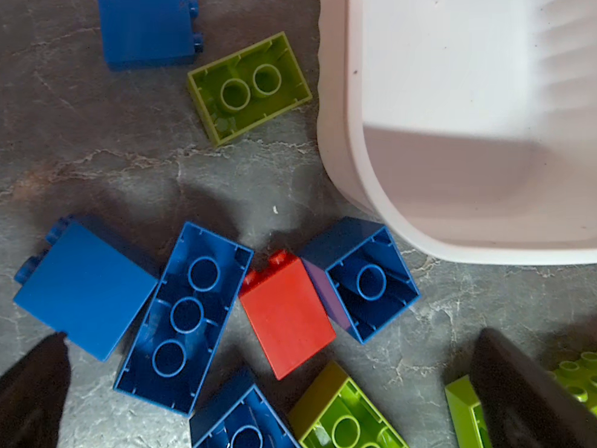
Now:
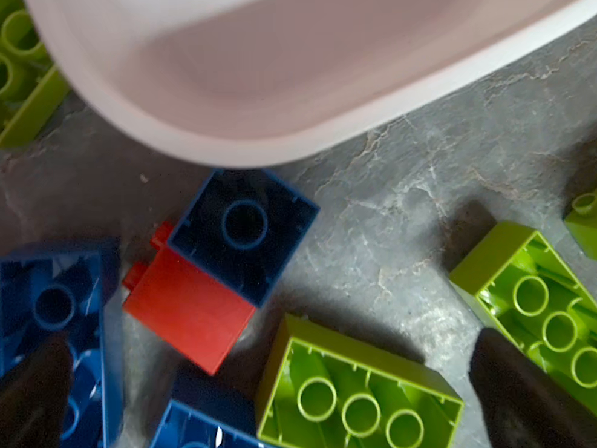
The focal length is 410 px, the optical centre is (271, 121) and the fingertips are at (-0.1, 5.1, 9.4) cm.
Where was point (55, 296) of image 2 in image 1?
[208, 267]
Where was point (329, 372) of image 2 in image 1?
[361, 416]
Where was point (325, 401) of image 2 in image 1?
[350, 437]
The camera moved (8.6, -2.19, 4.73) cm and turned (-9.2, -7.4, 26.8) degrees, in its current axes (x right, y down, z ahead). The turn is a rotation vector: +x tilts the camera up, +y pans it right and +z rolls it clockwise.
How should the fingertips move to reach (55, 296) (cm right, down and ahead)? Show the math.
In image 1: (208, 267)
Lens distortion: small
Corrected for the turn = (208, 267) rotated by (9.2, 7.4, -26.8) degrees = (316, 198)
Parallax in x = 316 - 55 = 261 px
Pixels from centre = 316 - 271 = 45 px
Depth = (focal length × move right - pixels from centre × move ahead) / parallax = (410 × 8.6 - 45 × 4.73) / 261 = (3526 - 212.85) / 261 = 3313.15 / 261 = 12.7 cm
Right of the camera ≈ -6.7 cm
Down from the camera ≈ 5.1 cm
Offset = (right, down, depth) - fingertips = (-6.7, 5.1, 12.7) - (-0.1, 5.1, 9.4) = (-6.6, 0.0, 3.3) cm
Is that point where the fingertips would close? no
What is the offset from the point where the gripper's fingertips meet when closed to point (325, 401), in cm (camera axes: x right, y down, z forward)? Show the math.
In image 1: (350, 437)
Lens distortion: small
Corrected for the turn = (350, 437) rotated by (9.2, 7.4, -26.8) degrees = (511, 282)
Parallax in x = 511 - 325 = 186 px
Pixels from centre = 511 - 271 = 240 px
Depth = (focal length × move right - pixels from centre × move ahead) / parallax = (410 × 8.6 - 240 × 4.73) / 186 = (3526 - 1135.2) / 186 = 2390.8 / 186 = 12.9 cm
Right of the camera ≈ 1.7 cm
Down from the camera ≈ 8.3 cm
Offset = (right, down, depth) - fingertips = (1.7, 8.3, 12.9) - (-0.1, 5.1, 9.4) = (1.8, 3.2, 3.5) cm
Is that point where the fingertips would close? no
